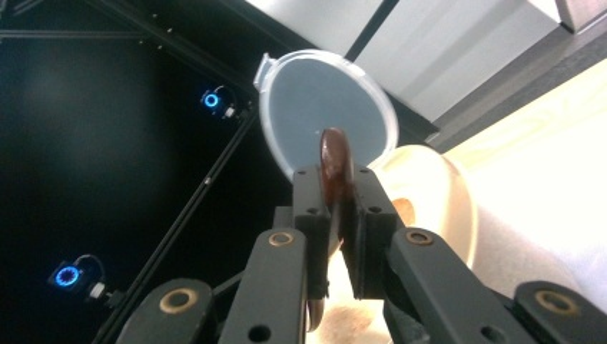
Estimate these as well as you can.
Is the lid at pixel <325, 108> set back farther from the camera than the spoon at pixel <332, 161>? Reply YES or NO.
YES
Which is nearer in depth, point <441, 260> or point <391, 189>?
point <441, 260>
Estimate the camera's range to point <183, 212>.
120.9 centimetres
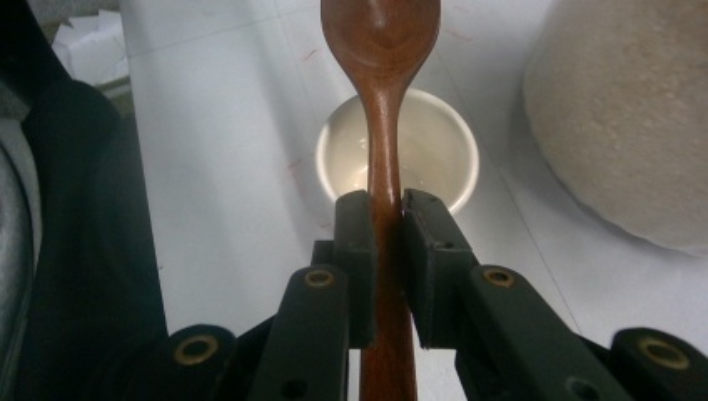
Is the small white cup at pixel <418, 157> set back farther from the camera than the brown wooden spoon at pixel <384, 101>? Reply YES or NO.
YES
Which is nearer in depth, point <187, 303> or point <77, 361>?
point <187, 303>
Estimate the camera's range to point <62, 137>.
31.5 centimetres
